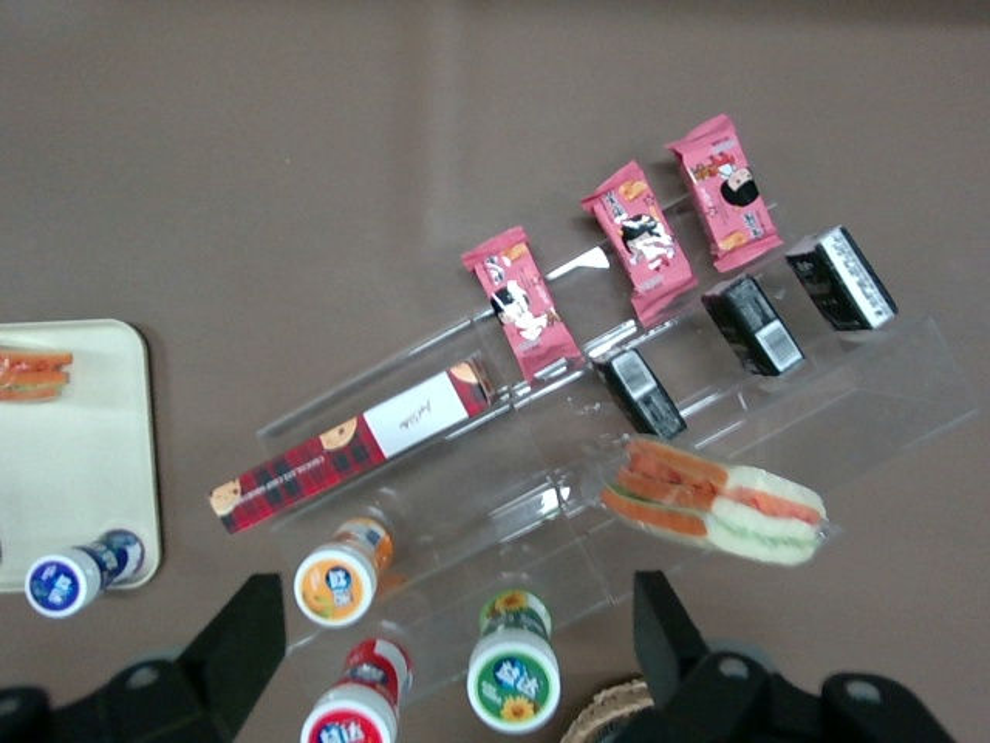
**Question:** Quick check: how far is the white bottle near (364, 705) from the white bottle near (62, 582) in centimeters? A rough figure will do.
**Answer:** Just about 33 centimeters.

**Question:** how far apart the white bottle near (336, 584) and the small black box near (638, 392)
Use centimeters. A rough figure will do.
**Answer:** About 25 centimeters, straight-line.

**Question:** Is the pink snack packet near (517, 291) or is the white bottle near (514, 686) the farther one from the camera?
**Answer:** My answer is the pink snack packet.

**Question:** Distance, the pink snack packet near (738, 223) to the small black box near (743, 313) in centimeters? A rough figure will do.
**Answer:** Just about 11 centimeters.

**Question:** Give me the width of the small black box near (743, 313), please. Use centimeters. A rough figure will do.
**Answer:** The small black box near (743, 313): about 4 centimeters.

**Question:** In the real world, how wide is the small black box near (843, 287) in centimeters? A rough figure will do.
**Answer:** The small black box near (843, 287): about 4 centimeters.

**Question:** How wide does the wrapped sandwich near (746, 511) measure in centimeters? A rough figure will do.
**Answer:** It measures about 5 centimeters.

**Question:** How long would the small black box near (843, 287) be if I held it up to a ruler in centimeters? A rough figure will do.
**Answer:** That's around 8 centimeters.

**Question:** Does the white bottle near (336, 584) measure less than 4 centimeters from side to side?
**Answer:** No.

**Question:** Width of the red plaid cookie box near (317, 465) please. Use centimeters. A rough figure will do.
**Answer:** It measures about 4 centimeters.

